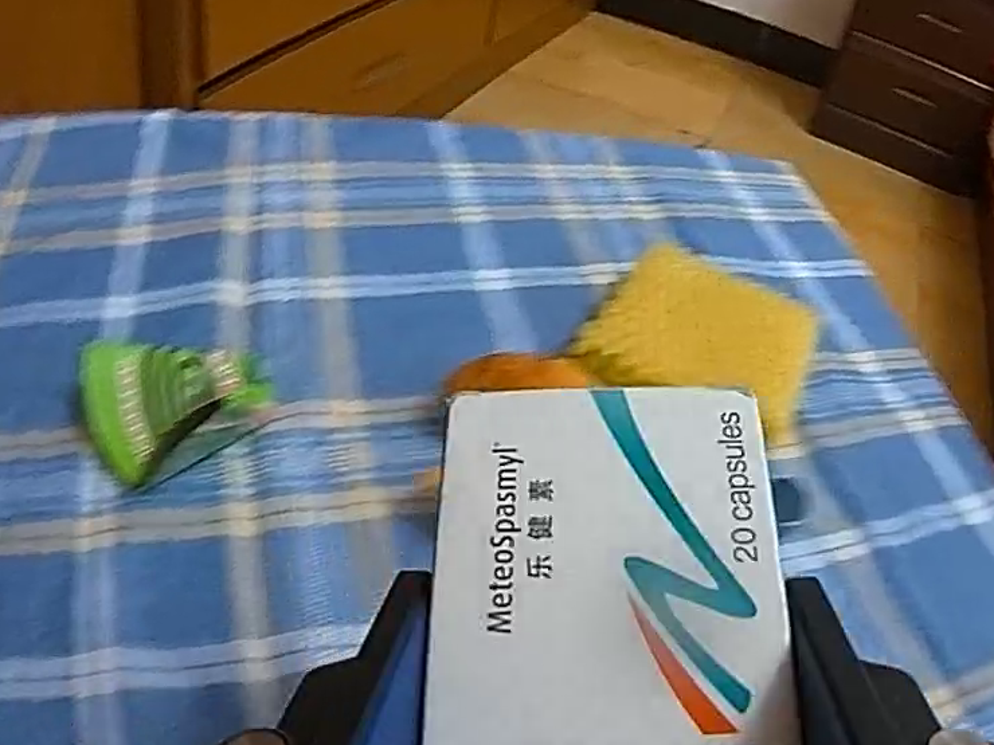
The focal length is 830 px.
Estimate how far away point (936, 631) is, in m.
0.25
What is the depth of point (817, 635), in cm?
10.1
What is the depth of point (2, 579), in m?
0.19
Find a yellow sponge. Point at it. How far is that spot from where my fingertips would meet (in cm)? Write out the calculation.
Where the fingertips would meet: pixel (615, 598), depth ≈ 13.1 cm
Yellow sponge: pixel (677, 321), depth ≈ 31.8 cm
Ahead = object depth − fingertip depth = 31.8 − 13.1 = 18.7 cm
Right of the fingertips ≈ 2.3 cm
Down from the fingertips ≈ -5.8 cm
Distance = √(ahead² + right² + down²) = √(18.7² + 2.3² + (-5.8)²) = 19.7 cm
